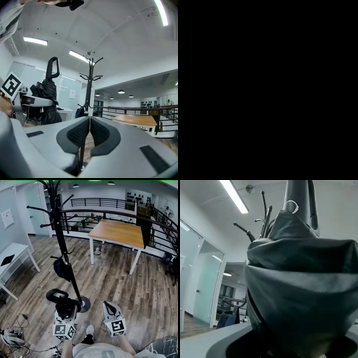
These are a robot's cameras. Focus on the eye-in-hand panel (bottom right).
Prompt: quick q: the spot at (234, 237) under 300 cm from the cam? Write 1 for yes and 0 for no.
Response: 0

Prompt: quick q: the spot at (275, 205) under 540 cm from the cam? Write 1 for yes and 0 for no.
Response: 1

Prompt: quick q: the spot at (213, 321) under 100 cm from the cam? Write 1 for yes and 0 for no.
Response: 0

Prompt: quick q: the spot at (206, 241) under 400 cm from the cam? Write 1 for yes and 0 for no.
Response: 1

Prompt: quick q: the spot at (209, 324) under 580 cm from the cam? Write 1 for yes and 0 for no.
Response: 1

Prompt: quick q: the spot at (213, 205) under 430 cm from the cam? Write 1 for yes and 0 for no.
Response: 1

